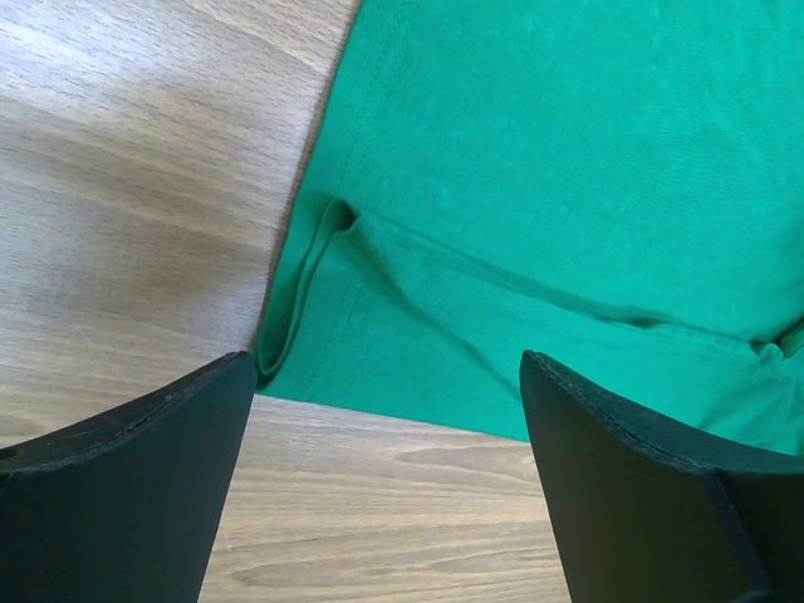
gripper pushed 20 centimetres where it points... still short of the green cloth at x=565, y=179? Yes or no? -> No.
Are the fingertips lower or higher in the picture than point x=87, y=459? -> Higher.
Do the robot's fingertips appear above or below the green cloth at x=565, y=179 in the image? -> Below.
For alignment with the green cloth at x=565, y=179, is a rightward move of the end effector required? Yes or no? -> Yes.
